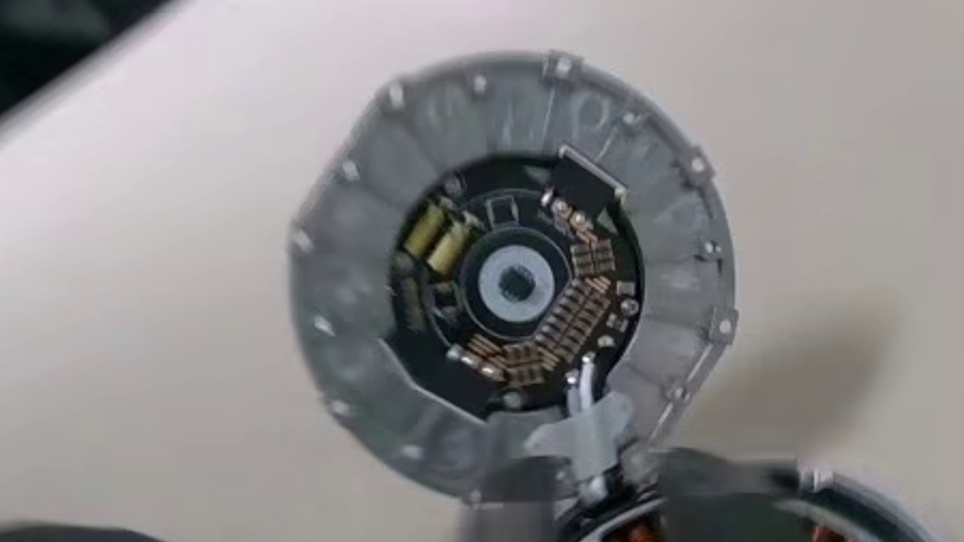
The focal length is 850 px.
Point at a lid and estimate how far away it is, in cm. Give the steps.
Pixel: (513, 223)
Endpoints: (297, 323), (722, 205)
Apparent span = √((722 - 297)² + (323 - 205)²) = 441 px
Physical span ≈ 7.6 cm
Distance = focal length · physical span / apparent span = 850 · 7.6 / 441 = 14.6 cm
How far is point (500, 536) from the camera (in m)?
0.082
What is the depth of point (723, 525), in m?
0.083
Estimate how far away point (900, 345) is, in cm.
19.5
